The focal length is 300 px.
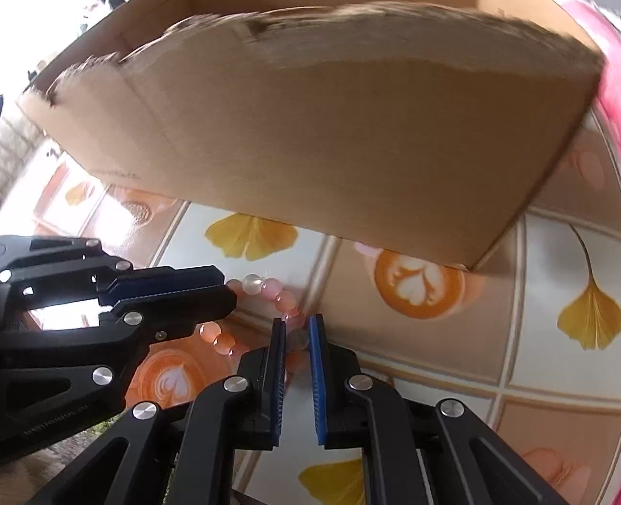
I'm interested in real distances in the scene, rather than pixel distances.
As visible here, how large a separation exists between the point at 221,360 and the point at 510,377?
0.442 feet

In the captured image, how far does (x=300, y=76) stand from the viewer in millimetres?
65

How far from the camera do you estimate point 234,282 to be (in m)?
0.142

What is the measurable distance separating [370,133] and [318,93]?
1.8cm

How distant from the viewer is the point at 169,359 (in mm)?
132

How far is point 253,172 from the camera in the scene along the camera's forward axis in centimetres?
11.8

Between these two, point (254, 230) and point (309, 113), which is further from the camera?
point (254, 230)

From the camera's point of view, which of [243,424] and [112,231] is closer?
[243,424]

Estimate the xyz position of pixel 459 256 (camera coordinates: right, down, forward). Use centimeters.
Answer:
(6.5, 0.2, 11.8)

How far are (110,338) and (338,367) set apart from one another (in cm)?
7.6

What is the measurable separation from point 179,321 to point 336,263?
7.6 cm

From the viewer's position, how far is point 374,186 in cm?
9.8

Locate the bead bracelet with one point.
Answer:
(272, 294)

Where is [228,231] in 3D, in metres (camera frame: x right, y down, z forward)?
(-0.045, -0.012, 0.160)

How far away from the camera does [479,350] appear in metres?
0.112

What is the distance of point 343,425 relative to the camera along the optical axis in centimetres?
6.8

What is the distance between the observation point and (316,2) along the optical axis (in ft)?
0.666

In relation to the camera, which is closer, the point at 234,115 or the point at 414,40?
the point at 414,40
